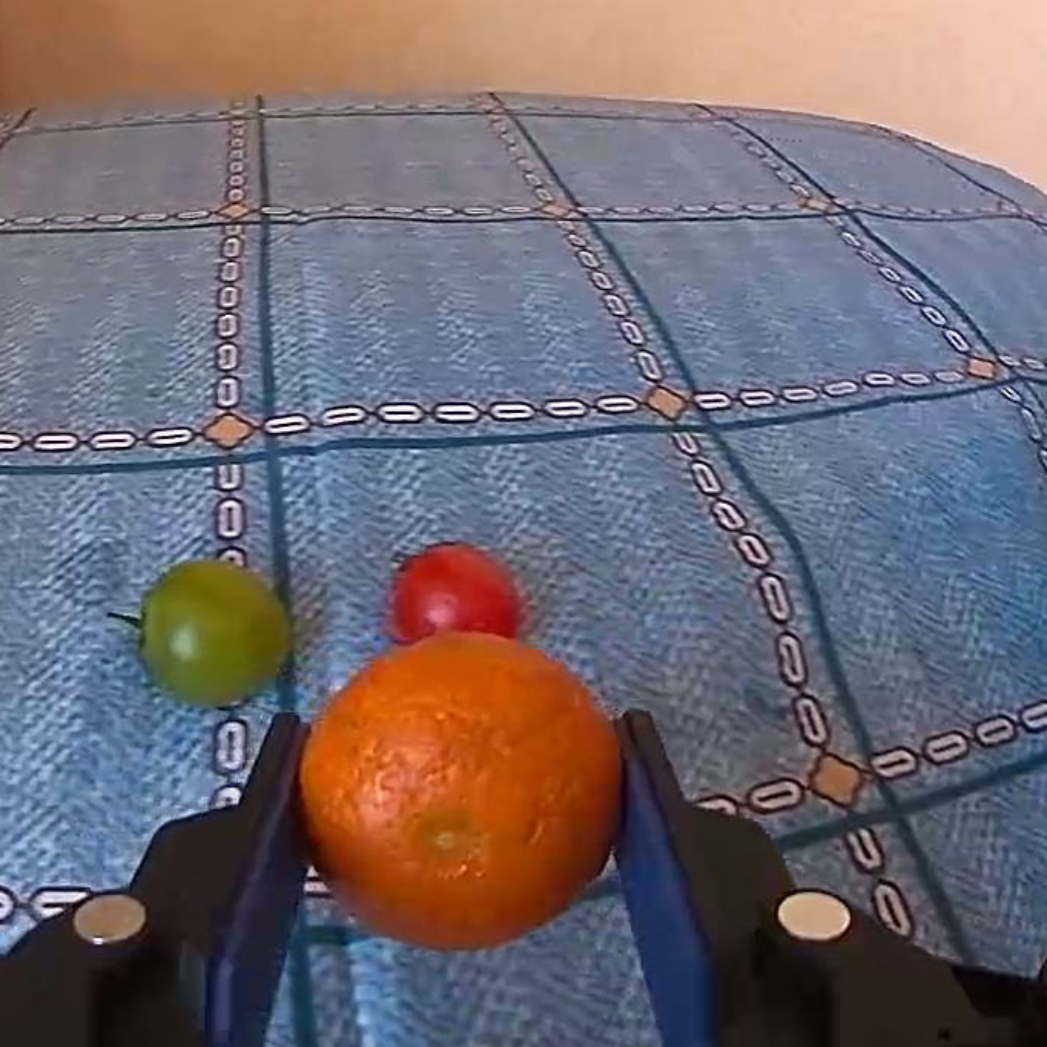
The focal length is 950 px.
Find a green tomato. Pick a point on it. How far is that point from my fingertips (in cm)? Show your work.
Where the fingertips would meet: pixel (459, 743), depth ≈ 13.1 cm
Green tomato: pixel (211, 622), depth ≈ 17.4 cm
Forward = object depth − fingertip depth = 17.4 − 13.1 = 4.3 cm
Right of the fingertips ≈ -4.7 cm
Down from the fingertips ≈ -1.1 cm
Straight-line distance = √(forward² + right² + down²) = √(4.3² + (-4.7)² + (-1.1)²) = 6.5 cm
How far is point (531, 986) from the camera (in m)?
0.148
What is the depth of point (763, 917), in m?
0.078
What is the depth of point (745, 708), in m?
0.197
